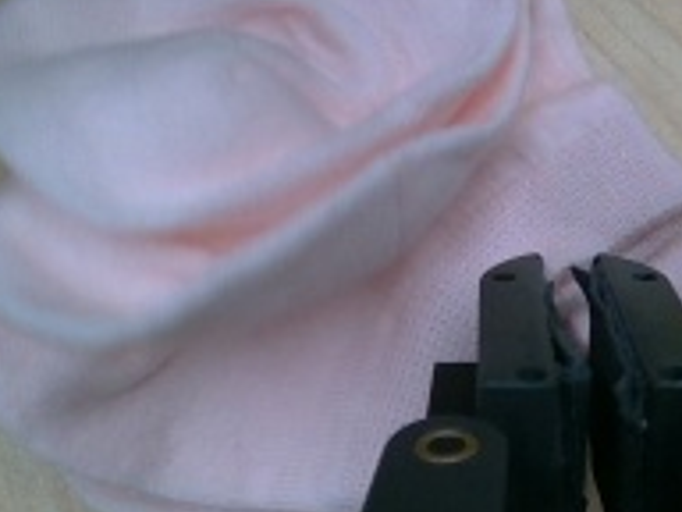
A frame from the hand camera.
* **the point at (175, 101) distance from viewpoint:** 10 cm
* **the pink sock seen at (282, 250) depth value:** 10 cm
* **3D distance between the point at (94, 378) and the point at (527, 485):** 6 cm
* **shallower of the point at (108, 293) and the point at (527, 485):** the point at (527, 485)
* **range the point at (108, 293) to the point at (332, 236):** 3 cm
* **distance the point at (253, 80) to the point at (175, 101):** 1 cm
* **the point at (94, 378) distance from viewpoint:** 10 cm
